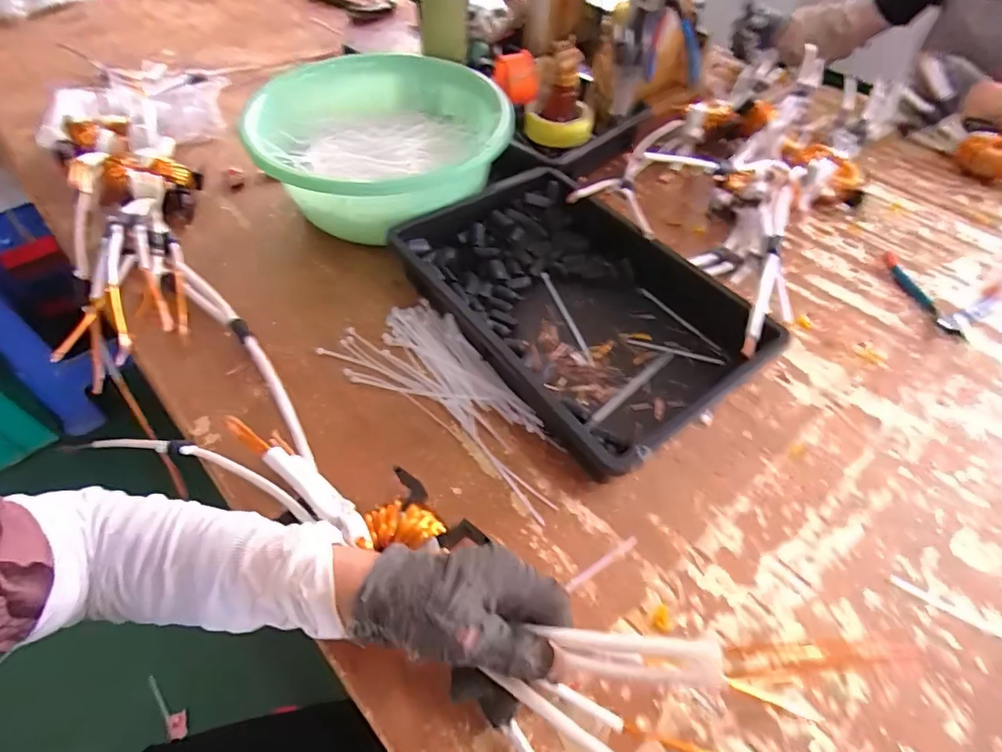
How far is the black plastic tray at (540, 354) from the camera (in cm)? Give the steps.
Edges: (494, 184), (702, 414)
Real span ≈ 33.7 cm
Span in pixels = √((702 - 494)² + (414 - 184)²) = 310 px
Focal length ≈ 500 px
Distance = focal length · real span / span in pixels = 500 · 33.7 / 310 = 54.4 cm
